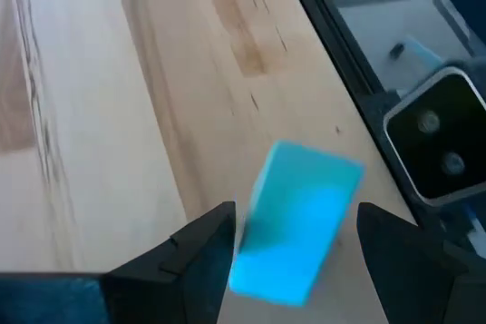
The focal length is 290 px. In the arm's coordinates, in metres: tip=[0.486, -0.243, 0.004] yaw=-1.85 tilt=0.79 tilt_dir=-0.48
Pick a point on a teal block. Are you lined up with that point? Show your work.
Teal block: pixel (296, 231)
Going straight down, the gripper lands at: (302, 217)
Offset right in the picture ≈ -0.006 m
Offset up in the picture ≈ -0.008 m
Picture right, in the arm's axes = (cos(yaw), sin(yaw)) = (cos(-1.85), sin(-1.85)) = (-0.276, -0.961)
Picture up, in the arm's axes = (-sin(yaw), cos(yaw)) = (0.961, -0.276)
Move = offset right × picture right + offset up × picture up = -0.006 × (-0.276, -0.961) + (-0.008) × (0.961, -0.276) = (-0.006, 0.008) m
New position = tip + move = (0.486, -0.243) + (-0.006, 0.008) = (0.480, -0.235) m
Distance to move = √((-0.006)² + 0.008²) = 0.010 m
Lined up (within 0.02 m)? 0.010 < 0.02, so yes
